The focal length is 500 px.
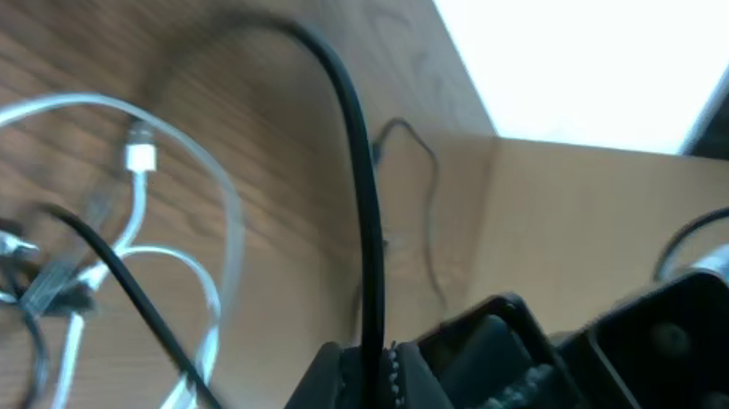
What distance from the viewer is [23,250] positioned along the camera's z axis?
0.225m

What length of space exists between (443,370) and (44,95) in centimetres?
21.0

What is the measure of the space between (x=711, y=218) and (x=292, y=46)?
918mm

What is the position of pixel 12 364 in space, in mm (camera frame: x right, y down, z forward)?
(-163, 74, 230)

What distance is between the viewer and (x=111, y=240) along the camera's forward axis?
0.871 ft

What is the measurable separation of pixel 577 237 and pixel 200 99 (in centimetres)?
90.1

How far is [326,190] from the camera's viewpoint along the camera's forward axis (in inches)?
18.25

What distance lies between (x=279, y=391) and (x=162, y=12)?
1.074ft

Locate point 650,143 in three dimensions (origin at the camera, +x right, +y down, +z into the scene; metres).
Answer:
(0.582, -0.124, 0.991)

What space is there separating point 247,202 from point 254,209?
0.010m

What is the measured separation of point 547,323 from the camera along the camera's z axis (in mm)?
1006

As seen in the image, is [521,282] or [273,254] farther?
[521,282]

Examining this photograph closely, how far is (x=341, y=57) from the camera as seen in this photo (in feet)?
1.459

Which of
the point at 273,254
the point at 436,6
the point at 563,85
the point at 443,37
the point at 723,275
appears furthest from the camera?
the point at 563,85

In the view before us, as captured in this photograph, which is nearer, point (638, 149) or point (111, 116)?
point (111, 116)

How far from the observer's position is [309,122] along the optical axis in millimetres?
418

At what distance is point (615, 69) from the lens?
0.733 meters

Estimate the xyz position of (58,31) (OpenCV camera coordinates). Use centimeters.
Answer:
(-13.8, -7.9, 22.2)

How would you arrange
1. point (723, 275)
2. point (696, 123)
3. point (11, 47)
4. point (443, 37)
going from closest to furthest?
point (723, 275) → point (11, 47) → point (443, 37) → point (696, 123)

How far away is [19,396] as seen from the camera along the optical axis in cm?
23.5

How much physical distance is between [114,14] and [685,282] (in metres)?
0.264

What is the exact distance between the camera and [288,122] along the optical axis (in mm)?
391

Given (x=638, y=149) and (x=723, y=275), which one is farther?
(x=638, y=149)
